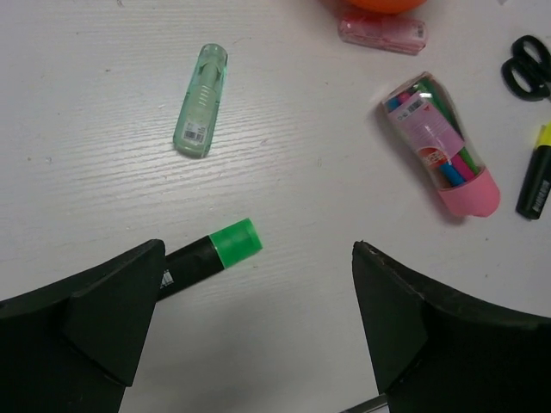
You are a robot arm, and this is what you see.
[request] In this picture, how far from the camera is the point at column 358, row 174? No need to be exact.
[reply] Approximately 289 mm.
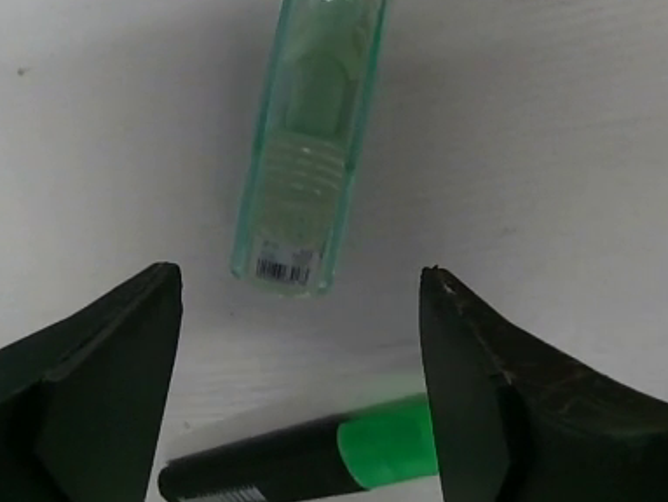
[request] In this picture, how far from the camera is the point at column 217, row 223? No need to be exact.
[reply] Approximately 181 mm.
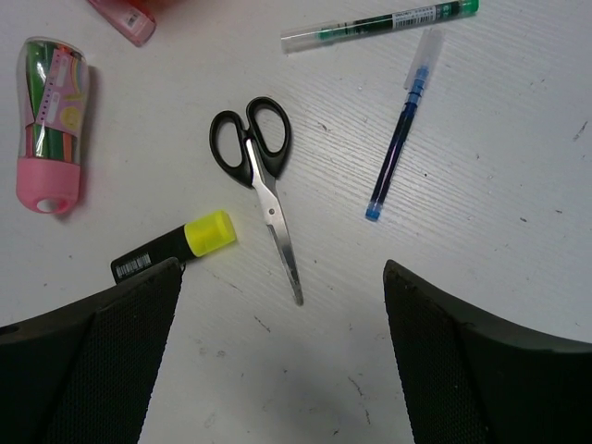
[request] In this picture, how far from the camera is the point at column 374, row 91? No need to be exact.
[reply] Approximately 265 mm.
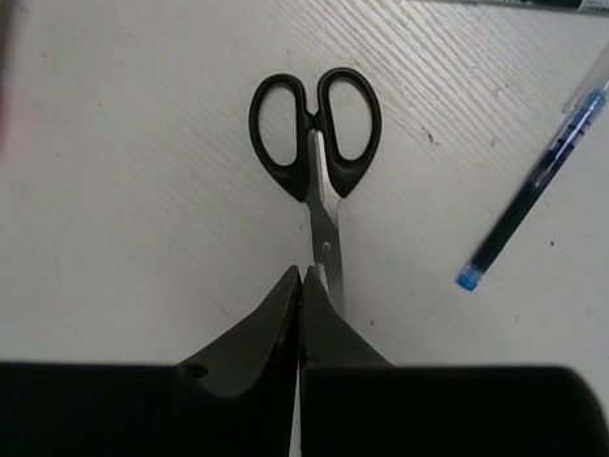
[request] In this picture, how far from the camera is the point at column 463, row 76? No need to be exact.
[reply] Approximately 241 mm.
